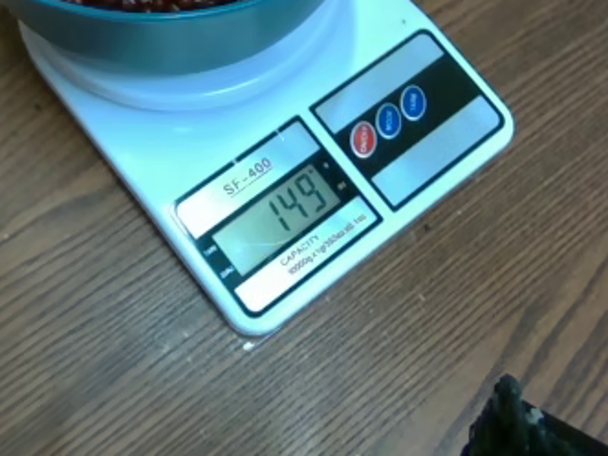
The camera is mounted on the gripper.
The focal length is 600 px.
By my estimate, the bowl @ 162,44 is 182 mm from the camera.
From where the picture was taken, the scale @ 433,132 is about 263 mm away.
The point at 596,209 is at a depth of 283 mm.
Of the point at 228,449 and the point at 519,228, the shallower in depth is the point at 228,449.
The range from the camera to the point at 279,99 is 250 mm.
Seen from the camera, the point at 293,374 lies at a depth of 239 mm.
